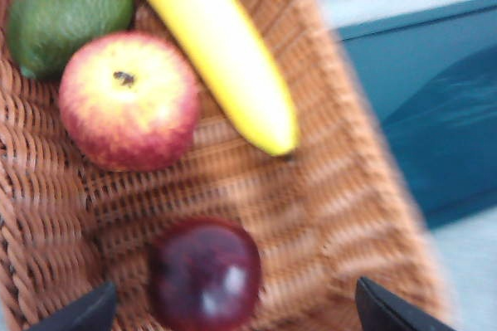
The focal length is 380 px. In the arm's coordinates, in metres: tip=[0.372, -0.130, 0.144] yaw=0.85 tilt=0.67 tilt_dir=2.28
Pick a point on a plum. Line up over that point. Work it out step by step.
Plum: at (205, 278)
Spot straight below the gripper: (228, 298)
Error right in the image ≈ -0.010 m
Error up in the image ≈ 0.008 m
Image right, in the arm's axes = (cos(yaw), sin(yaw)) = (cos(0.85), sin(0.85)) = (0.660, 0.751)
Image up, in the arm's axes = (-sin(yaw), cos(yaw)) = (-0.751, 0.660)
Move = error right × image right + error up × image up = -0.010 × (0.660, 0.751) + 0.008 × (-0.751, 0.660) = (-0.013, -0.002) m
New position = tip + move = (0.372, -0.130) + (-0.013, -0.002) = (0.359, -0.132) m
Distance to move = √((-0.013)² + (-0.002)²) = 0.013 m
Lined up to begin with (within 0.02 m)? 0.013 < 0.02, so yes
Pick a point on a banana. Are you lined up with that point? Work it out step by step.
Banana: at (227, 70)
Spot straight below the gripper: (228, 298)
Error right in the image ≈ 0.000 m
Error up in the image ≈ 0.125 m
Image right, in the arm's axes = (cos(yaw), sin(yaw)) = (cos(0.85), sin(0.85)) = (0.660, 0.751)
Image up, in the arm's axes = (-sin(yaw), cos(yaw)) = (-0.751, 0.660)
Move = error right × image right + error up × image up = 0.000 × (0.660, 0.751) + 0.125 × (-0.751, 0.660) = (-0.094, 0.083) m
New position = tip + move = (0.372, -0.130) + (-0.094, 0.083) = (0.278, -0.047) m
Distance to move = √((-0.094)² + 0.083²) = 0.125 m
Lined up (within 0.02 m)? 0.125 ≥ 0.02, so no
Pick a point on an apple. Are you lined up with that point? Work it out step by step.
Apple: at (128, 99)
Spot straight below the gripper: (228, 298)
Error right in the image ≈ -0.047 m
Error up in the image ≈ 0.087 m
Image right, in the arm's axes = (cos(yaw), sin(yaw)) = (cos(0.85), sin(0.85)) = (0.660, 0.751)
Image up, in the arm's axes = (-sin(yaw), cos(yaw)) = (-0.751, 0.660)
Move = error right × image right + error up × image up = -0.047 × (0.660, 0.751) + 0.087 × (-0.751, 0.660) = (-0.096, 0.022) m
New position = tip + move = (0.372, -0.130) + (-0.096, 0.022) = (0.276, -0.108) m
Distance to move = √((-0.096)² + 0.022²) = 0.098 m
Lined up (within 0.02 m)? 0.098 ≥ 0.02, so no
